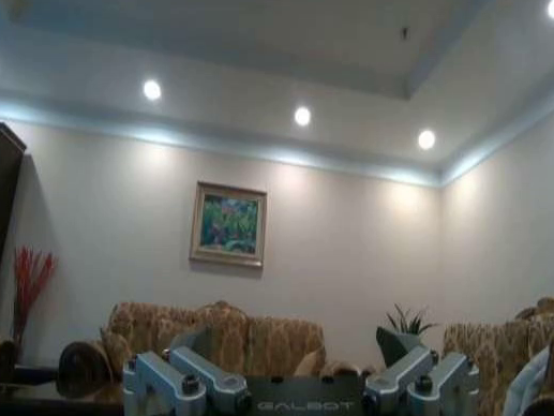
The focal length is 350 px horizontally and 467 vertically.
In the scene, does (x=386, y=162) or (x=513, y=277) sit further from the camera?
(x=386, y=162)

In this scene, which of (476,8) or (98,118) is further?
(98,118)

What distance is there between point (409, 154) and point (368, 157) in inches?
20.12

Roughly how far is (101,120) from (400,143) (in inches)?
134.03

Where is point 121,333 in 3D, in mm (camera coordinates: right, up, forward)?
(-1423, -865, 3145)

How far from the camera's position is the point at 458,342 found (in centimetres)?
254.6

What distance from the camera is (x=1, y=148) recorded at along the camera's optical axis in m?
3.312

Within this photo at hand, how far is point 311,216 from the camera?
405.8cm

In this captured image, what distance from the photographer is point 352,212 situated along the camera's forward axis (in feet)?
13.623

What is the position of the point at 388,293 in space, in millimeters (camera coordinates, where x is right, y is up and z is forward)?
(1290, -740, 3999)

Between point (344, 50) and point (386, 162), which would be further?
point (386, 162)

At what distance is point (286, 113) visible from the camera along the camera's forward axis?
374.5 cm

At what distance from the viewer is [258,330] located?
11.127ft

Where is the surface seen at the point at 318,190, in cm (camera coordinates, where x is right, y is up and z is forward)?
(49.7, 15.7, 414.4)

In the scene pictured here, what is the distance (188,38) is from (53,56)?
51.73 inches

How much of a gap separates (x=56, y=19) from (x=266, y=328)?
276.0cm

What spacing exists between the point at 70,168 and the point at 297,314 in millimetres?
2718

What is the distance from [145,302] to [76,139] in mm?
1561

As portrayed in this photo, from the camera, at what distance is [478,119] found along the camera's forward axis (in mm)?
3591

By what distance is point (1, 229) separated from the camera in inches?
133.12

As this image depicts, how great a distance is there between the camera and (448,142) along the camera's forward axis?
13.020 ft
